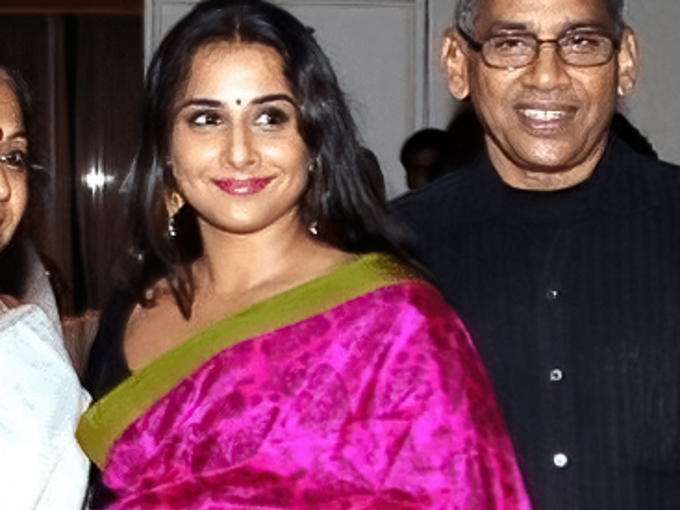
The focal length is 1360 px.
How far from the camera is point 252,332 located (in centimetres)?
210

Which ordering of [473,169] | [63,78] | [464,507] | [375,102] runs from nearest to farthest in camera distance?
1. [464,507]
2. [473,169]
3. [375,102]
4. [63,78]

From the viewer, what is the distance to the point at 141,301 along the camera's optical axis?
7.56ft

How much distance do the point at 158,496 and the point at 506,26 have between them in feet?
2.98

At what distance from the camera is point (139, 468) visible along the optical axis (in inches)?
81.5

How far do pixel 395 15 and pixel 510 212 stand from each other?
3773 millimetres

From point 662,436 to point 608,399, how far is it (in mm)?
96

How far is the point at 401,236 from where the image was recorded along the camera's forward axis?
2202 mm

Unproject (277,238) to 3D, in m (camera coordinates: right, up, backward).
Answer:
(-0.10, 0.03, -2.22)

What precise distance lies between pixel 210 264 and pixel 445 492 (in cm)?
60

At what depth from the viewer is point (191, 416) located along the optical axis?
6.70 ft

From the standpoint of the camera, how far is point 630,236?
2.15 m

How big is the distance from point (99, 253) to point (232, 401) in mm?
5923

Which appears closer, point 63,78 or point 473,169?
point 473,169

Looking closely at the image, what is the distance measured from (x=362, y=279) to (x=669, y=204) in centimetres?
50

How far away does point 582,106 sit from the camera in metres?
2.15

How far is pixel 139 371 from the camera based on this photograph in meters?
2.15

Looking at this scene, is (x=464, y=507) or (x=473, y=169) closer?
(x=464, y=507)

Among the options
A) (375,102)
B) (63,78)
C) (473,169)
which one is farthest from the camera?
(63,78)

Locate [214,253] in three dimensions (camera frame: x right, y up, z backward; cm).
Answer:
(-21, 0, -226)

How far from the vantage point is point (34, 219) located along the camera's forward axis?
2370mm

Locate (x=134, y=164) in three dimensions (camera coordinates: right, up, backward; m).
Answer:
(-0.35, 0.15, -2.30)
